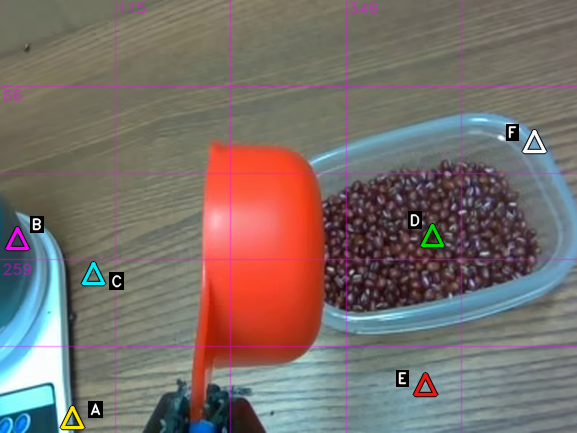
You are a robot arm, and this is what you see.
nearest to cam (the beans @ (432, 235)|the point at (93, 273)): The beans @ (432, 235)
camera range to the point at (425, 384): 13.4 in
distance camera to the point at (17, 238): 13.3 in
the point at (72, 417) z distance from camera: 13.8 in
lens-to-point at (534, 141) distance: 12.6 in
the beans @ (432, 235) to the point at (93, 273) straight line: 10.2 in
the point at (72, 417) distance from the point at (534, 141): 13.8 in
